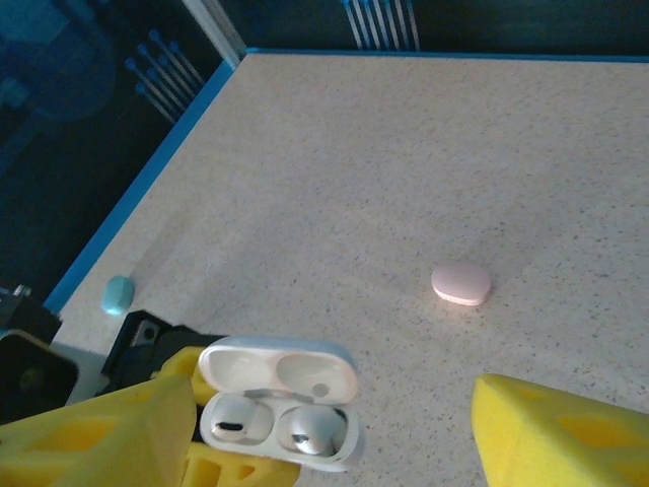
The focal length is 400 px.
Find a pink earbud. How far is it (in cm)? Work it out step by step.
Pixel: (461, 284)
Opposite edges: (431, 277), (490, 289)
Apparent size = √((490 - 431)² + (289 - 277)²) = 60 px
True size ≈ 5.8 cm
Depth = focal length · true size / apparent size = 400 · 5.8 / 60 = 38.7 cm
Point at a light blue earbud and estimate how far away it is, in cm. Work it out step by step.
Pixel: (118, 293)
Opposite edges: (111, 315), (124, 276)
Apparent size = √((124 - 111)² + (315 - 276)²) = 41 px
True size ≈ 6.2 cm
Depth = focal length · true size / apparent size = 400 · 6.2 / 41 = 60.5 cm
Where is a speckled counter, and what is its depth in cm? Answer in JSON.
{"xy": [406, 153], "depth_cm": 53.9}
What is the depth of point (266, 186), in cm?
61.6
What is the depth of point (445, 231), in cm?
46.3
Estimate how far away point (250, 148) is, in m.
0.675
